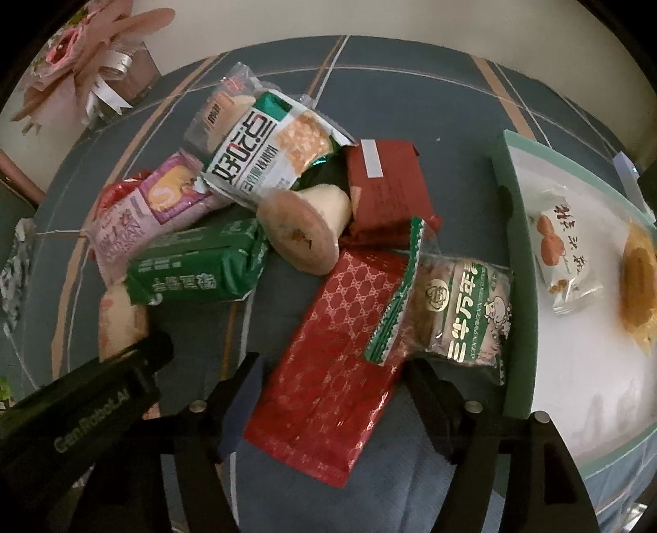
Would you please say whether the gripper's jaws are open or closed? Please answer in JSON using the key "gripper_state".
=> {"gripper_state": "open"}
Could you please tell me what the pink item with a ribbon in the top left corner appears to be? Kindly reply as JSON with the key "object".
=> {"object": "flower bouquet"}
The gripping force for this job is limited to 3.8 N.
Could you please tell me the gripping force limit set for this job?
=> 3.8 N
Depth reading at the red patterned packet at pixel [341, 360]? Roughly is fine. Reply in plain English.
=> Maybe 4 inches.
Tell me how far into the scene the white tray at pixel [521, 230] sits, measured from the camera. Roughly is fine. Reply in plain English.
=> Roughly 4 inches from the viewpoint.
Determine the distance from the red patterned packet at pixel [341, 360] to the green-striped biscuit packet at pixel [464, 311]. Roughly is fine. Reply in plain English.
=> Approximately 2 inches.
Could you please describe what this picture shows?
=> A black robot gripper reaches over a dark, line-patterned table with a pile of assorted wrapped snacks, next to a green-rimmed white tray holding a couple more items.
